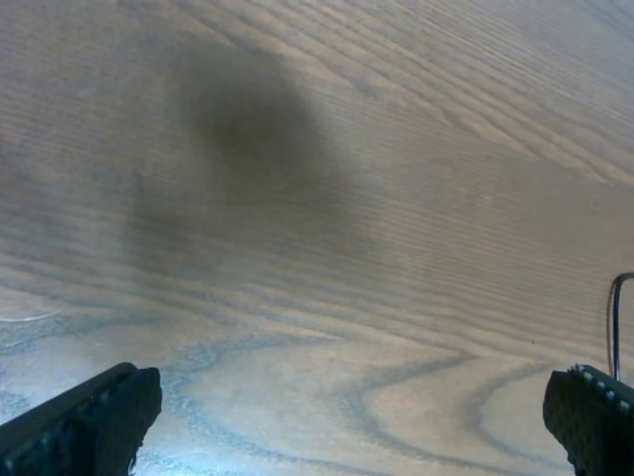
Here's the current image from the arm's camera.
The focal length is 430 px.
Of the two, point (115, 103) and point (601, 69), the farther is point (601, 69).
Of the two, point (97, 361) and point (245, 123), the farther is point (245, 123).
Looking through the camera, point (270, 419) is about 25.7 cm away.
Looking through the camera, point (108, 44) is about 26.7 cm away.
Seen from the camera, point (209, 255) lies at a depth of 26.3 cm.
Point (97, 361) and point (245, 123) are 16.4 cm apart.
